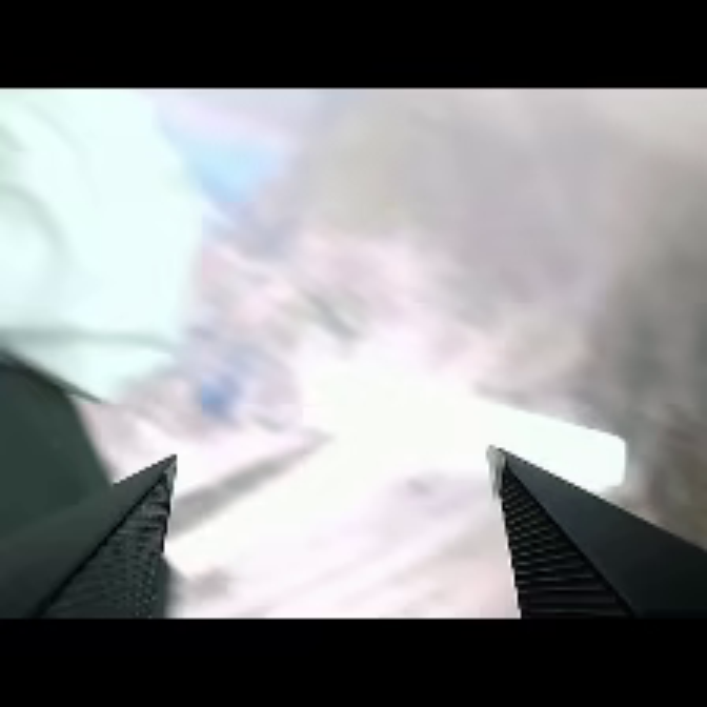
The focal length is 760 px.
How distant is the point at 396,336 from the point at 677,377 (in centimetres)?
20.5

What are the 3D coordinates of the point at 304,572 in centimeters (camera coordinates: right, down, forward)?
(-1.5, 12.1, 44.2)

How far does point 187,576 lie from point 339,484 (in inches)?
4.02

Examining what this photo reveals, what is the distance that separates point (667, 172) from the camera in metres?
0.558

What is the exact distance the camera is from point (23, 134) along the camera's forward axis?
1.451ft

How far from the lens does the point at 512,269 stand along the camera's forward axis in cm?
51.2

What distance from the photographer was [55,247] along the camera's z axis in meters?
0.437

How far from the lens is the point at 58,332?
0.430 m

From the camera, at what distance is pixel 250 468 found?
44.6cm

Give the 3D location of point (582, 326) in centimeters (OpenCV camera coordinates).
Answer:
(17.2, -2.7, 51.7)

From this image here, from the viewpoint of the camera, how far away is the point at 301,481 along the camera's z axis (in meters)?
0.451

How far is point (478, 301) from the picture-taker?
0.501 m

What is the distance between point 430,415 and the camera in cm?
47.7

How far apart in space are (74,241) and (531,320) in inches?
11.60

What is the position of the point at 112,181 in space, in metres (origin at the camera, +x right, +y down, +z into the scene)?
(-0.130, -0.110, 0.453)

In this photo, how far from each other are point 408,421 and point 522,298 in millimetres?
119

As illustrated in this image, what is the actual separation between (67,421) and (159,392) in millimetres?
53

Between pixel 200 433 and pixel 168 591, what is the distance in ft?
0.295
